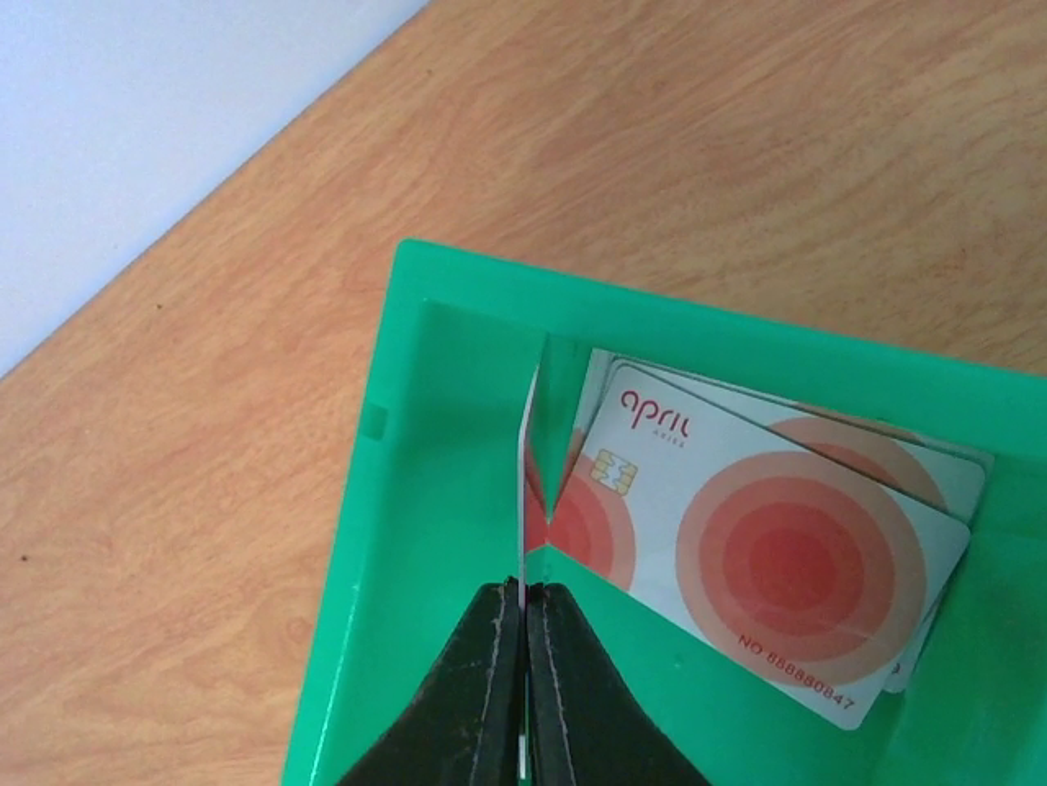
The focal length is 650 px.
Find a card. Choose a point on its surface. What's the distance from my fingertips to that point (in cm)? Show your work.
Where the fingertips would meet: at (522, 616), depth ~ 9.5 cm
Card: at (794, 564), depth ~ 14.8 cm
Ahead = object depth - fingertip depth = 14.8 - 9.5 = 5.3 cm
Right of the fingertips ~ 6.3 cm
Down from the fingertips ~ 0.7 cm
Total distance = sqrt(ahead**2 + right**2 + down**2) = sqrt(5.3**2 + 6.3**2 + 0.7**2) = 8.3 cm
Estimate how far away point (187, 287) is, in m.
0.270
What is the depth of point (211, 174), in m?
0.256
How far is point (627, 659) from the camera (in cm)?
17.6
